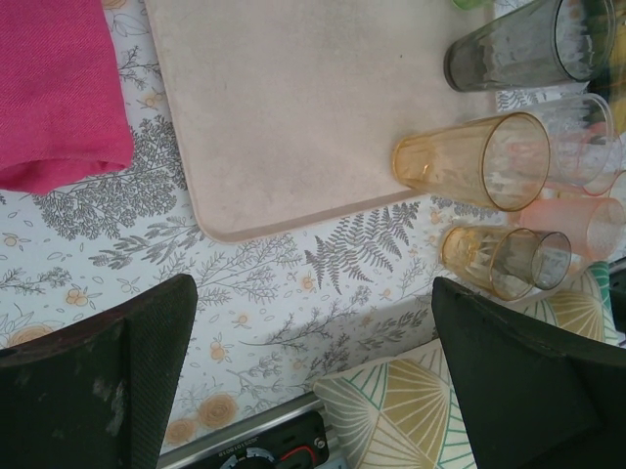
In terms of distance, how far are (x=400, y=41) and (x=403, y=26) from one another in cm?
1.6

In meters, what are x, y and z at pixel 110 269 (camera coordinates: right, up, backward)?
(-0.177, -0.030, -0.337)

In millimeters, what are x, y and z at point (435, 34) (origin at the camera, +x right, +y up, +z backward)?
(142, 225, -426)

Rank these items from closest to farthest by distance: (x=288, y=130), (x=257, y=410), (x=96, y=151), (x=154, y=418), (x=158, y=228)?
(x=154, y=418)
(x=96, y=151)
(x=158, y=228)
(x=288, y=130)
(x=257, y=410)

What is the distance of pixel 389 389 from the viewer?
14.68 inches

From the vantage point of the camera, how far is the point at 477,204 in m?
0.337

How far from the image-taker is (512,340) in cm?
8.8

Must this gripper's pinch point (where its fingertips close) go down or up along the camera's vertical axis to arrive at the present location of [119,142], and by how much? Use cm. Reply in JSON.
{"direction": "up", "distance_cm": 9.2}

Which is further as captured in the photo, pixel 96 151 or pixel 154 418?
pixel 96 151

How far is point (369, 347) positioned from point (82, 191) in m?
0.351

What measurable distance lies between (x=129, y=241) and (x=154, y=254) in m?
0.024

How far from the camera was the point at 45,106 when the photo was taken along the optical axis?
0.862ft

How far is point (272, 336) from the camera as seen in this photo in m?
0.414

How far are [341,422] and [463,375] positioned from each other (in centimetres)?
28.3

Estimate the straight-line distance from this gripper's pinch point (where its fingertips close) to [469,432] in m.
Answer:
0.071

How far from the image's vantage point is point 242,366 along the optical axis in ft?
1.332

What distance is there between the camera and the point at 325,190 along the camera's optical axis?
1.329 feet

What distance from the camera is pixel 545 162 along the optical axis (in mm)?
331

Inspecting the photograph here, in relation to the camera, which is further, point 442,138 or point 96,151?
point 442,138

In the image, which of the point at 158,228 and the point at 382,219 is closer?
the point at 158,228

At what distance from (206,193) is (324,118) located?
141mm

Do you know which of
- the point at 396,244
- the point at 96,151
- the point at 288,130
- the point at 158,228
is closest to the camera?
the point at 96,151

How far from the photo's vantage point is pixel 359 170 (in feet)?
1.370

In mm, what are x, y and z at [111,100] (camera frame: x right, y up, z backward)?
(-150, 103, -289)

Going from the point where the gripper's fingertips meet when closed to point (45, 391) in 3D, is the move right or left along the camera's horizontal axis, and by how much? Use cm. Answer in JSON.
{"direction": "left", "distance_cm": 4.7}

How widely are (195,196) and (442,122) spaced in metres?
0.298

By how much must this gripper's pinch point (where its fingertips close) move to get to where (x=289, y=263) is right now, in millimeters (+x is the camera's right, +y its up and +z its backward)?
(-23, -11, -258)
